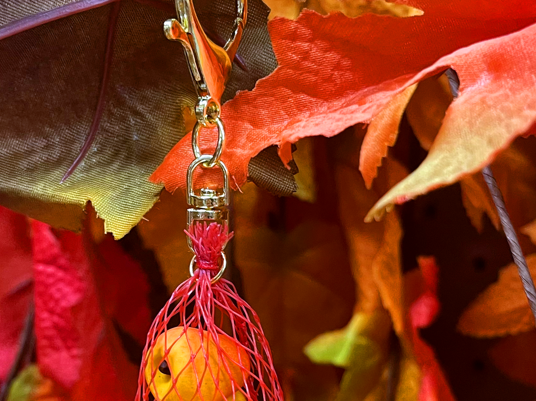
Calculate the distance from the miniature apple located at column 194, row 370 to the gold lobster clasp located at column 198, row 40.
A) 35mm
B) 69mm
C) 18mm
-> B
